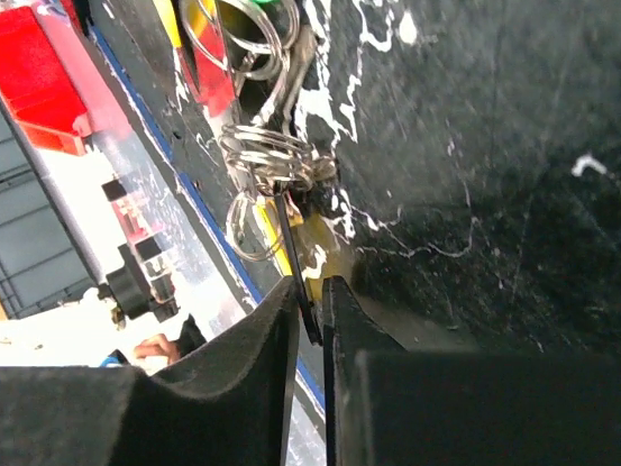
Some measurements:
[request] How far does the surface at column 135, row 11 lie from the point of view of this shot?
[reply] It's roughly 8.4 in from the lens.
[request] I'd like the distance from the camera to the surface at column 8, row 440.
[reply] Its depth is about 1.2 in.
[request] What's the additional depth of the surface at column 175, row 120 compared with the surface at column 345, row 314?
[reply] Roughly 5.4 in farther from the camera.
[request] For this image, determine the depth of the surface at column 234, row 128.
[reply] About 5.8 in.
[request] Does the surface at column 367, row 143 sit beyond the 6.8 in mark from the camera? (Y/N)
[reply] N
[request] If I drew a straight line from the surface at column 135, row 11 to the surface at column 149, row 6, how long would it be?
[reply] Somewhere around 1.0 in.
[request] Using depth, how far is the surface at column 367, row 143 from the surface at column 345, row 314?
[reply] ~1.5 in
